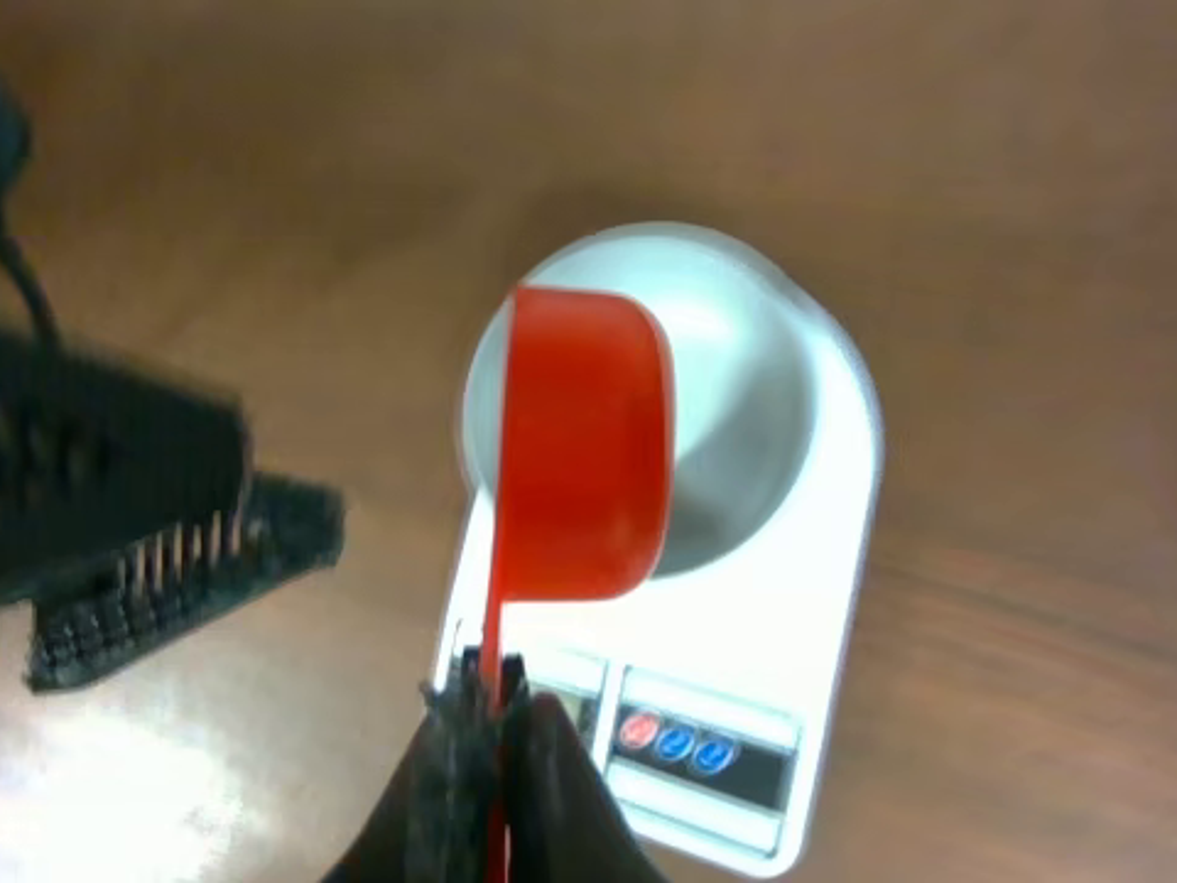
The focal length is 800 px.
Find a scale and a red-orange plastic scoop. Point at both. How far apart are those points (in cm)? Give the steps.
Scale: at (690, 665), depth ≈ 29.9 cm
Red-orange plastic scoop: at (592, 388), depth ≈ 12.3 cm
Gap across the image ≈ 10.8 cm
Depth gap = 29.9 - 12.3 = 17.6 cm
Total distance = √(gap across the image² + depth gap²) = √(10.8² + 17.6²) = 20.6 cm
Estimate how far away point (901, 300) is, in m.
0.319
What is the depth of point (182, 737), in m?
0.405
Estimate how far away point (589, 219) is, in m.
0.378
